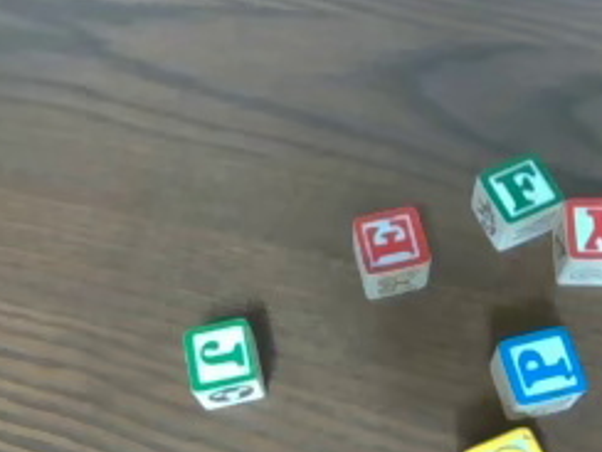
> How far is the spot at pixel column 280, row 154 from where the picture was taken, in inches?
17.1 in
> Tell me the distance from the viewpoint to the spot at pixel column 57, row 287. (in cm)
41.1 cm
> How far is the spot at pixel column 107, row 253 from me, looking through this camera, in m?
0.417 m
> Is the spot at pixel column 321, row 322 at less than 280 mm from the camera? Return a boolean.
false
